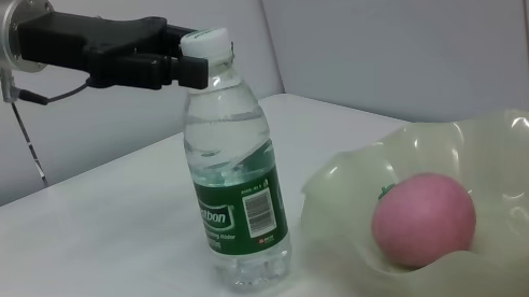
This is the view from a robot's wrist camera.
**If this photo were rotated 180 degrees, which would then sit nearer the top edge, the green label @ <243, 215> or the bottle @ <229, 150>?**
the green label

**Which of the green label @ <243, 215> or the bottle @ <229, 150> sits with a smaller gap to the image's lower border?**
the green label

